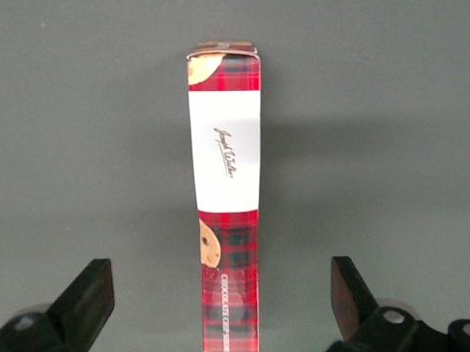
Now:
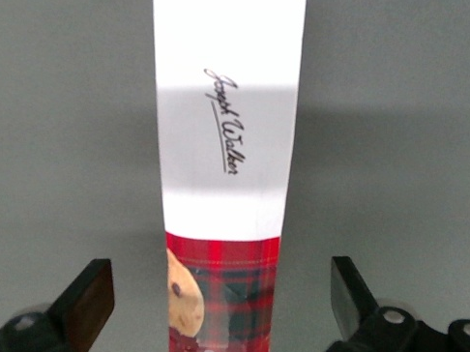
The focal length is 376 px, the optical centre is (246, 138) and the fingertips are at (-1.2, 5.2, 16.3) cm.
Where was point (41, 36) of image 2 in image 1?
[107, 99]
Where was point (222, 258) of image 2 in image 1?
[228, 222]
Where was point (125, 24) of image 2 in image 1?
[161, 89]
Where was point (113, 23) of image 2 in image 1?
[153, 89]
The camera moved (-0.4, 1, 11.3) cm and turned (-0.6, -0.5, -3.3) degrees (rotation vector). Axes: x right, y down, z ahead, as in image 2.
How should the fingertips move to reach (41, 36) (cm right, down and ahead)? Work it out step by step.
Same point in image 1: (107, 99)
Lens distortion: small
With the camera's turn undone = (107, 99) rotated by (0.6, 0.5, 3.3) degrees = (113, 87)
Shift in x = 113 - 41 = 72 px
Pixels from centre = 113 - 246 = -133 px
Depth = (focal length × move right - pixels from centre × move ahead) / shift = (376 × (-0.4) - (-133) × 11.3) / 72 = (-150.4 - (-1502.9)) / 72 = 1352.5 / 72 = 18.8 cm
Right of the camera ≈ -10.4 cm
Down from the camera ≈ -5.2 cm
From the fingertips = (right, down, depth) - fingertips = (-10.4, -5.2, 18.8) - (-1.2, 5.2, 16.3) = (-9.2, -10.4, 2.5) cm
Would the fingertips close on that exact spot? no
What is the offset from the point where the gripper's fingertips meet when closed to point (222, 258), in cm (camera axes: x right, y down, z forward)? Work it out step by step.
Same point in image 1: (228, 222)
Lens distortion: small
With the camera's turn undone = (228, 222) rotated by (0.6, 0.5, 3.3) degrees = (227, 217)
Shift in y = 217 - 258 = -41 px
Pixels from centre = 217 - 138 = 79 px
Depth = (focal length × move down - pixels from centre × move ahead) / shift = (376 × 1 - 79 × 11.3) / (-41) = (376 - 892.7) / (-41) = -516.7 / (-41) = 12.6 cm
Right of the camera = (x - centre x) × depth / focal length = (222 - 246) × 12.6 / 376 = -0.8 cm
Down from the camera = (y - centre y) × depth / focal length = (258 - 138) × 12.6 / 376 = 4.0 cm
From the fingertips = (right, down, depth) - fingertips = (-0.8, 4.0, 12.6) - (-1.2, 5.2, 16.3) = (0.4, -1.2, -3.7) cm
Would the fingertips close on that exact spot? no
